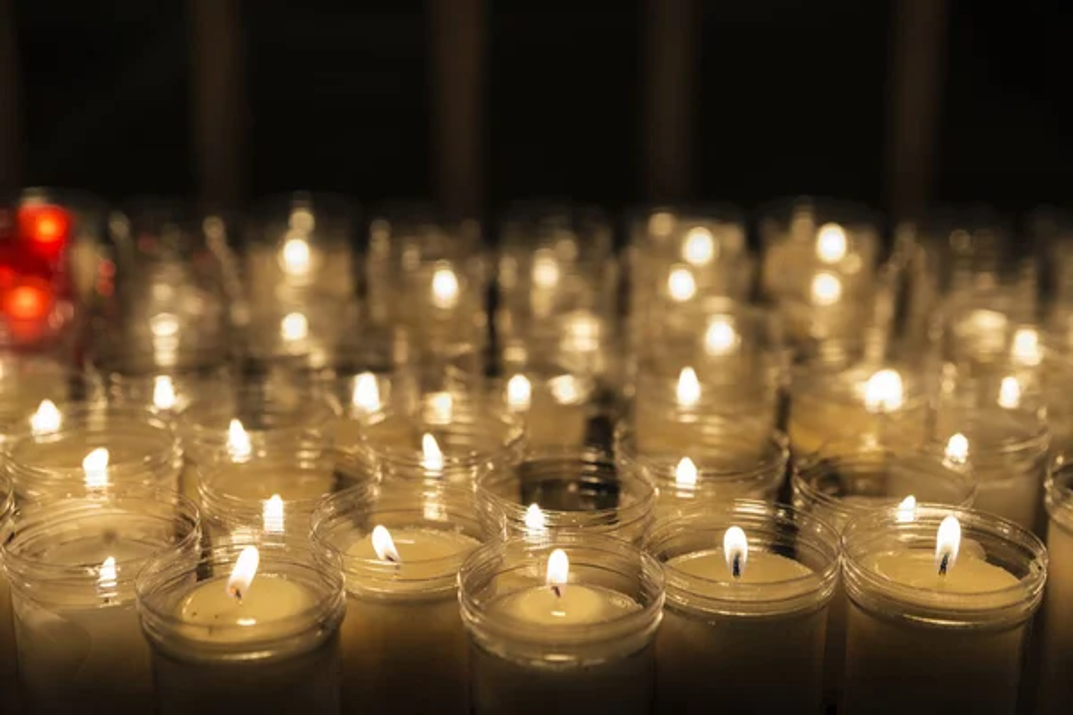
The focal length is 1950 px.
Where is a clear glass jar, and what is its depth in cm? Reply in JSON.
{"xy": [435, 442], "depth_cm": 65.0}
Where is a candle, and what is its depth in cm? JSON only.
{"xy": [566, 496], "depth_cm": 64.9}
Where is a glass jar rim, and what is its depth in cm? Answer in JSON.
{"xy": [228, 555], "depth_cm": 57.9}
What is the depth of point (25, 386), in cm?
72.6
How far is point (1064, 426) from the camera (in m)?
0.709
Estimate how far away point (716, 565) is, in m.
0.587
